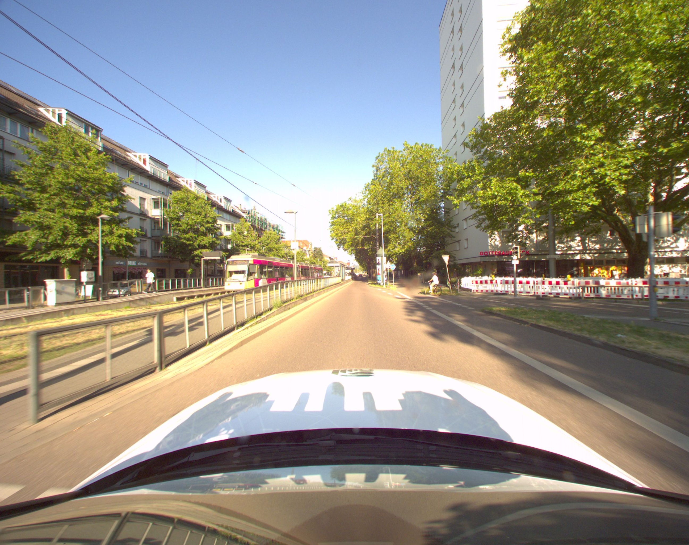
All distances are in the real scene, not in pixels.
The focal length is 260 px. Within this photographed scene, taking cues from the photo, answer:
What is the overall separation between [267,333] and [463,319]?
6571 millimetres

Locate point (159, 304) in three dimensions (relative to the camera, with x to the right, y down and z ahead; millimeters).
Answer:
(-11117, 1932, 15119)

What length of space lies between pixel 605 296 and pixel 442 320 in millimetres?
11921

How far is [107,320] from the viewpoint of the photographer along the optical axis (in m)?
10.1

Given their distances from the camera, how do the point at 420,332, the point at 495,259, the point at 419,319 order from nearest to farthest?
the point at 420,332
the point at 419,319
the point at 495,259

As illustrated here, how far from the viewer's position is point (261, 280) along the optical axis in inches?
897

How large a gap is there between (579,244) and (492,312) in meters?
28.4

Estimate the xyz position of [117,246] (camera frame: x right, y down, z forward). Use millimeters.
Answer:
(-18836, -1932, 20929)

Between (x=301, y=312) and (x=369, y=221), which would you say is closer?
(x=301, y=312)

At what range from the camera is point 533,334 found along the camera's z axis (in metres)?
6.51

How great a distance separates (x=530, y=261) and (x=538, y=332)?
28231 mm

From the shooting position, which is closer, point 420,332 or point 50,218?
point 420,332

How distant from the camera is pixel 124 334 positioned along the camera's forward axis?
7447 mm

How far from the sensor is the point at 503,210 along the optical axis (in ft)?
53.7

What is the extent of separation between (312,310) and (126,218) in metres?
29.4

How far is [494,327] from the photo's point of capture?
7.50 meters

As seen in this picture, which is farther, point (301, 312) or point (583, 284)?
point (583, 284)

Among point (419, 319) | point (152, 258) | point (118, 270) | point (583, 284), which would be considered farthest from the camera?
point (152, 258)

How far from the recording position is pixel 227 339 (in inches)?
238

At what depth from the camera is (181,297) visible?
1694 centimetres

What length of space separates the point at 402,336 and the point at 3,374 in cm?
763

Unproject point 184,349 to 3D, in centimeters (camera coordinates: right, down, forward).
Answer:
(-346, 163, 541)

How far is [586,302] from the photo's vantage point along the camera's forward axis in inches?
533
